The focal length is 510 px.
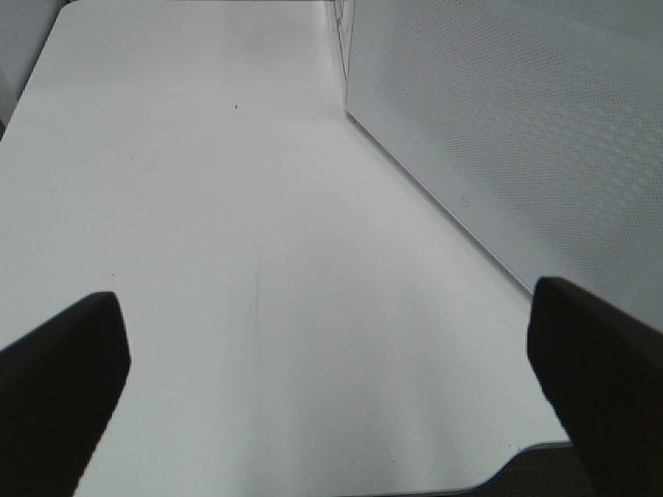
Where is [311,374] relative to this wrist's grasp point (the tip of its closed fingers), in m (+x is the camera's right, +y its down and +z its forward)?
(-0.013, 0.071, 0.235)

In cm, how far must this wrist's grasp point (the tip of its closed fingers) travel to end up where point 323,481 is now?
22.9

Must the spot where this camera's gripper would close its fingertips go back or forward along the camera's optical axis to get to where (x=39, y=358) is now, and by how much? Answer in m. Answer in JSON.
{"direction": "back", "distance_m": 0.033}

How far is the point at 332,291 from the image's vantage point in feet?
1.313

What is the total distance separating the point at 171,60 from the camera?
1.963 ft

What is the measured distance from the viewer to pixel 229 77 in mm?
581

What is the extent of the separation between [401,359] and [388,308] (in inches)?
1.68

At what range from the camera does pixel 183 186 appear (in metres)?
0.469

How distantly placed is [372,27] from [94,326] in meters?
0.395

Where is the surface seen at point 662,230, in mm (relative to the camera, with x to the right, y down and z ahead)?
(178, 2, 277)

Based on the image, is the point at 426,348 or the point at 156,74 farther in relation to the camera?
the point at 156,74

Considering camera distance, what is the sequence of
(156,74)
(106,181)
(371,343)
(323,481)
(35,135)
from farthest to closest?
(156,74) > (35,135) > (106,181) > (371,343) > (323,481)

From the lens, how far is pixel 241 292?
397 mm

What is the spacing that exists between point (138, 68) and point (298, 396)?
427mm

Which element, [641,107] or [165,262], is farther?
[165,262]

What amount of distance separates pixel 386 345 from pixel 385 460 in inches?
3.07

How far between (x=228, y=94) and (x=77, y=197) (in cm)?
19.4

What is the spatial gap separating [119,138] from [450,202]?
326 millimetres

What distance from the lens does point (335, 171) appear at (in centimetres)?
48.7

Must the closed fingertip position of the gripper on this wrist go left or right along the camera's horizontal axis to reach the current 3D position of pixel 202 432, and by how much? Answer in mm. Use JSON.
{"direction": "left", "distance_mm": 81}

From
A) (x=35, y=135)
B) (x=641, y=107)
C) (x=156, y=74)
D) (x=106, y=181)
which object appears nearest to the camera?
(x=641, y=107)

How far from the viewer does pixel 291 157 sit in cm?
49.7

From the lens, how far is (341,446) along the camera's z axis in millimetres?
326

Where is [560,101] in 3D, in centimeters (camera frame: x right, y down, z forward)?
(13.5, -7.3, 30.2)

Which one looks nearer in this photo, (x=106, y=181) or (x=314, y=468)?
(x=314, y=468)

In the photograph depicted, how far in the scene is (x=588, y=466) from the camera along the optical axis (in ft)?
0.338

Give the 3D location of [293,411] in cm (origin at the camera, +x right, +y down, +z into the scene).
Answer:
(-2.4, 12.3, 33.9)
